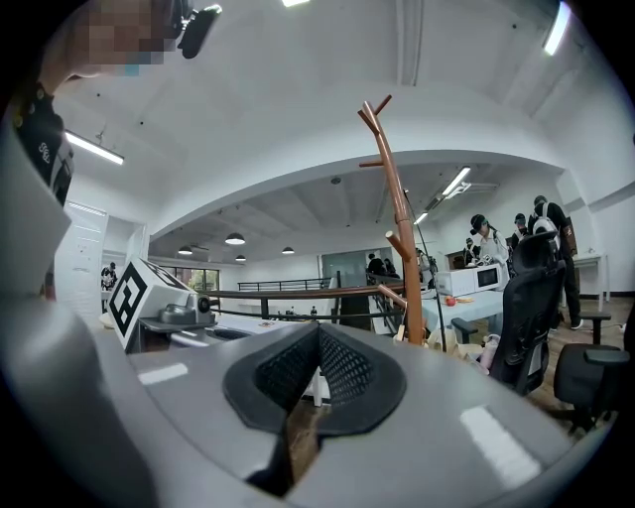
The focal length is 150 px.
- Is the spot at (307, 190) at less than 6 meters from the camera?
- Yes.
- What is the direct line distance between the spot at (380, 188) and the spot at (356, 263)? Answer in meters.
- I get 3.02 meters.
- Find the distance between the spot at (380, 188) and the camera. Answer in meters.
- 3.68 meters or so.
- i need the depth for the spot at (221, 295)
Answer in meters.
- Maybe 1.42 meters.
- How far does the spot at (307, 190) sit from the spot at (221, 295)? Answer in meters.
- It's about 3.11 meters.
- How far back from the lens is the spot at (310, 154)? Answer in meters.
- About 1.35 meters.
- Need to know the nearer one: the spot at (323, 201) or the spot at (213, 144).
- The spot at (213, 144), it seems.
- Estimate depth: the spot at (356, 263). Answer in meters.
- Estimated at 5.76 meters.
